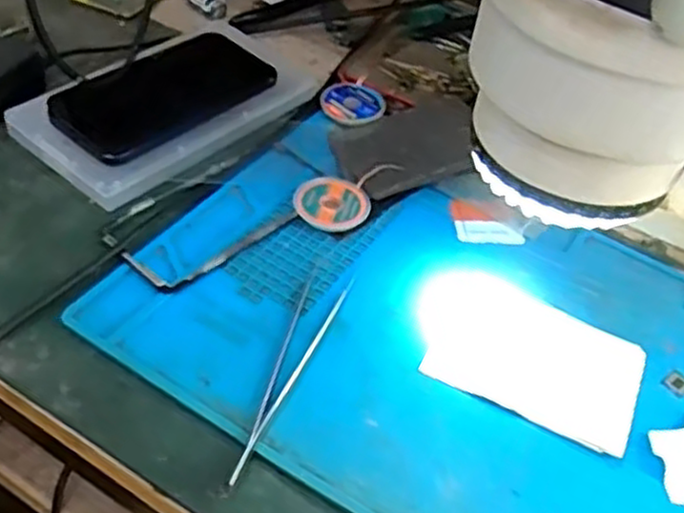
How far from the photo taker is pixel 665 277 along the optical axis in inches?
17.85

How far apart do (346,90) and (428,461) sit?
28.7cm

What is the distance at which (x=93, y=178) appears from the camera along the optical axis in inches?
17.46

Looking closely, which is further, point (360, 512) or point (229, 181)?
point (229, 181)

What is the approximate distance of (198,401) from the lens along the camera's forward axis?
0.360 m

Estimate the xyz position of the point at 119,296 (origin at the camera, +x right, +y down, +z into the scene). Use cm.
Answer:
(-11.9, 2.1, 39.7)

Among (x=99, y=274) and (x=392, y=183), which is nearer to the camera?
(x=99, y=274)

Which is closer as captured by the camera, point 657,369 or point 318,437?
point 318,437

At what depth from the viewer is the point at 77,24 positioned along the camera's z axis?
1.849ft

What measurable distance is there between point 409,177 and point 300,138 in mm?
81

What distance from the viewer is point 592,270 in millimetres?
451

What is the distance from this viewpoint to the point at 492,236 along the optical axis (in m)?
0.466

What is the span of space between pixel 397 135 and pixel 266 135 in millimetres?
90

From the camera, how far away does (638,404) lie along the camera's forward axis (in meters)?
0.386

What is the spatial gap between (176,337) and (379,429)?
0.114 meters

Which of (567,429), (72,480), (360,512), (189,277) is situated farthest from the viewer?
(72,480)

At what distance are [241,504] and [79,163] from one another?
235mm

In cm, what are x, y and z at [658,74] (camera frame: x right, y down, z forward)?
(10.1, -5.8, 23.8)

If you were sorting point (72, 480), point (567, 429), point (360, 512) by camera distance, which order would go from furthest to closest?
point (72, 480) > point (567, 429) > point (360, 512)

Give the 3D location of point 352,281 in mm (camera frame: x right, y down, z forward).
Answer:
(6, 14, 426)

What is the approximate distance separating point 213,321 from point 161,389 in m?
0.048

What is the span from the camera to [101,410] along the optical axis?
35.3cm

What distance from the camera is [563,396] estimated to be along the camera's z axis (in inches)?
15.16
